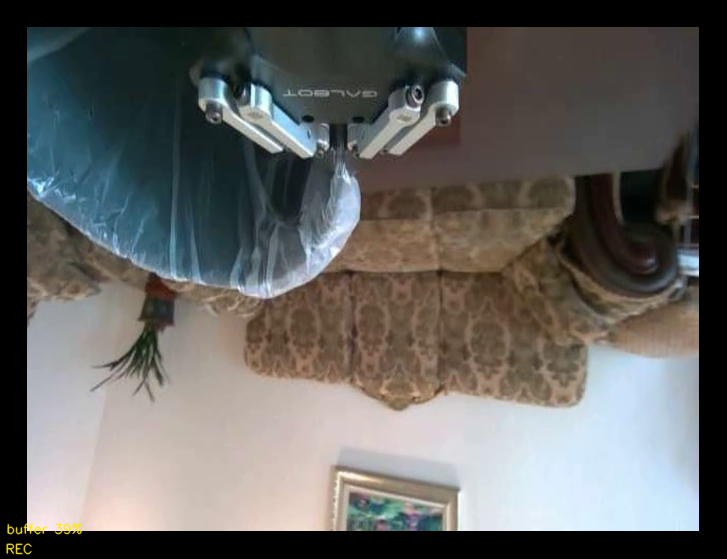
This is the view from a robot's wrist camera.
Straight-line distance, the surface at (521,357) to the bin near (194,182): 1.82 m.
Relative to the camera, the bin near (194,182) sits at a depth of 0.28 m.
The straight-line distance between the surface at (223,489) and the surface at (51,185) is 2.65 m.
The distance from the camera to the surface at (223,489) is 2.47 m.
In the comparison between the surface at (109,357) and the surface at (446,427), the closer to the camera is the surface at (446,427).
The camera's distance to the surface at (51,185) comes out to 0.24 m.
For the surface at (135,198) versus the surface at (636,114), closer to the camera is the surface at (135,198).
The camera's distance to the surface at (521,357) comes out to 1.76 m.
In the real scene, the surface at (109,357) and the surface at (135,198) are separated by 3.43 m, point to point.
